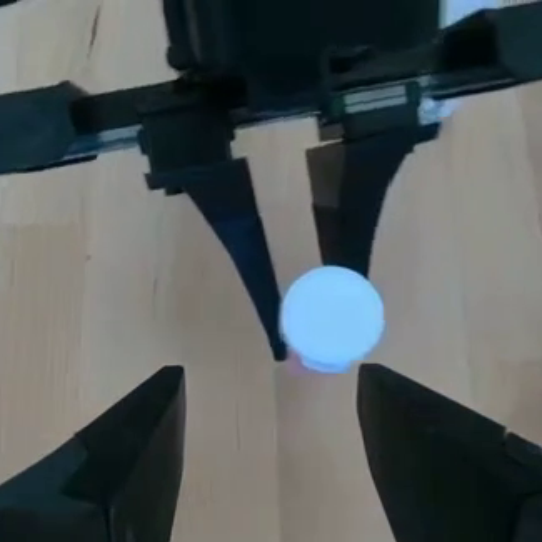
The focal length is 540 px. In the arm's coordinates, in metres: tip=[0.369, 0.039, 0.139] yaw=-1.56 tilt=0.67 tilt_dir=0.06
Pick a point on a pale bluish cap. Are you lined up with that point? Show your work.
Pale bluish cap: at (332, 317)
Spot straight below the gripper: (266, 432)
Gap right in the picture ≈ 0.014 m
Gap up in the picture ≈ 0.021 m
Picture right, in the arm's axes = (cos(yaw), sin(yaw)) = (cos(-1.56), sin(-1.56)) = (0.011, -1.000)
Picture up, in the arm's axes = (-sin(yaw), cos(yaw)) = (1.000, 0.011)
Move = gap right × picture right + gap up × picture up = 0.014 × (0.011, -1.000) + 0.021 × (1.000, 0.011) = (0.021, -0.014) m
Goal = tip + move = (0.369, 0.039) + (0.021, -0.014) = (0.390, 0.025) m
Distance to move = √(0.021² + (-0.014)²) = 0.025 m
Lined up (within 0.02 m)? 0.025 ≥ 0.02, so no
